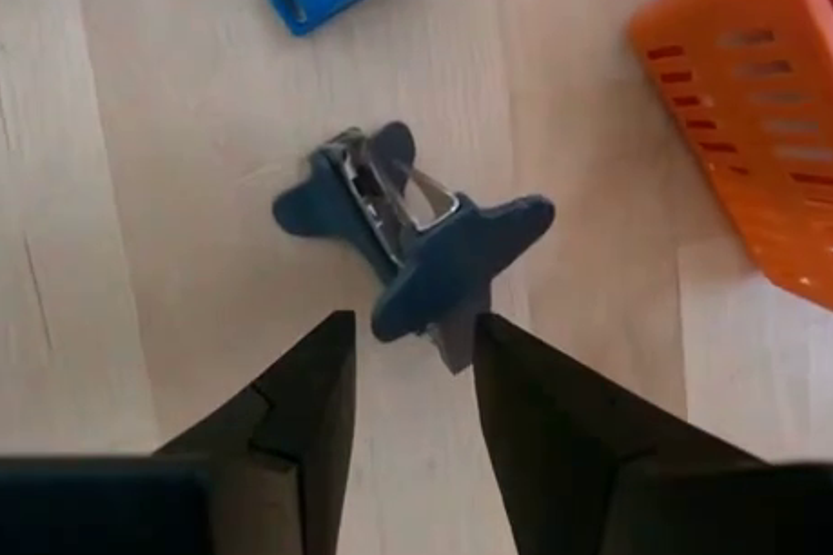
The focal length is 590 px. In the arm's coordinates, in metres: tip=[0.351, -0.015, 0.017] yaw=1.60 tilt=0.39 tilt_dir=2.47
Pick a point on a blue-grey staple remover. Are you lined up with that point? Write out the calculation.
Blue-grey staple remover: pixel (409, 227)
Where the gripper would land: (409, 331)
Offset right in the picture ~ 0.001 m
Offset up in the picture ~ 0.020 m
Picture right, in the arm's axes = (cos(yaw), sin(yaw)) = (cos(1.60), sin(1.60)) = (-0.029, 1.000)
Picture up, in the arm's axes = (-sin(yaw), cos(yaw)) = (-1.000, -0.029)
Move = offset right * picture right + offset up * picture up = 0.001 * (-0.029, 1.000) + 0.020 * (-1.000, -0.029) = (-0.020, 0.000) m
Target = tip + move = (0.351, -0.015) + (-0.020, 0.000) = (0.331, -0.015) m
Distance to move = sqrt((-0.020)**2 + 0.000**2) = 0.02000 m
Lined up (within 0.02 m)? 0.02000 >= 0.02, so no
